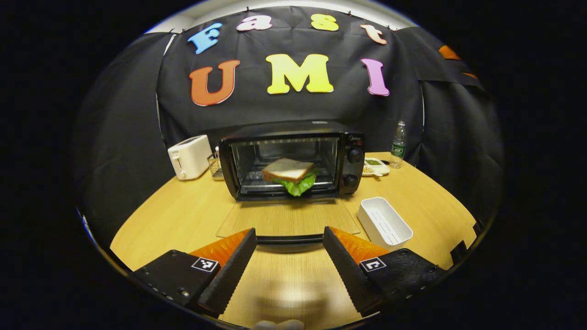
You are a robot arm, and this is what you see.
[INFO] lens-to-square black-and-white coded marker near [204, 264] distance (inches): 2
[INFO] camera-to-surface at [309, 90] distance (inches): 23
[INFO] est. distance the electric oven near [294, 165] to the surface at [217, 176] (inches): 11
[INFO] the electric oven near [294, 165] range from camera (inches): 14
